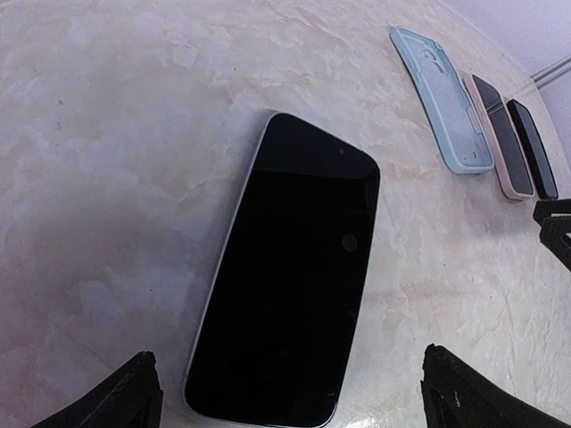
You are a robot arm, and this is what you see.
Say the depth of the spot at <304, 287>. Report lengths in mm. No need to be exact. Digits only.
136

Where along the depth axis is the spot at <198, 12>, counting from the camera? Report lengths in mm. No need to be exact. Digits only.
165

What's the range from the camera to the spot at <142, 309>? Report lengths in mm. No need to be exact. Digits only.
112

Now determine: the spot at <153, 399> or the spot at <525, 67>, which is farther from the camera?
spot at <525, 67>

